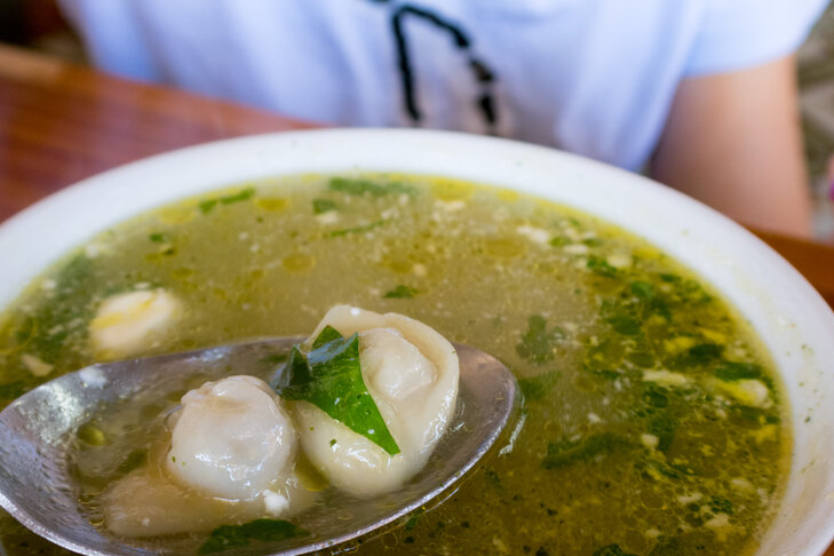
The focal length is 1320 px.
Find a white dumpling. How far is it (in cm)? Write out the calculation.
Pixel: (398, 397)
Edge pixels: (348, 491), (419, 320)
Apparent size = √((419 − 348)² + (491 − 320)²) = 185 px
True size ≈ 3.1 cm
Distance from the camera = focal length × true size / apparent size = 1320 × 3.1 / 185 = 22.1 cm
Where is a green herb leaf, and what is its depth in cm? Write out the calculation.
Pixel: (336, 386)
Edge pixels: (296, 347), (398, 452)
Apparent size = √((398 − 296)² + (452 − 347)²) = 146 px
True size ≈ 2.4 cm
Distance from the camera = focal length × true size / apparent size = 1320 × 2.4 / 146 = 21.7 cm
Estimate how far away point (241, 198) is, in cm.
28.2
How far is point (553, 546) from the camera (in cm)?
20.6
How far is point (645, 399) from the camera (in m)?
0.236
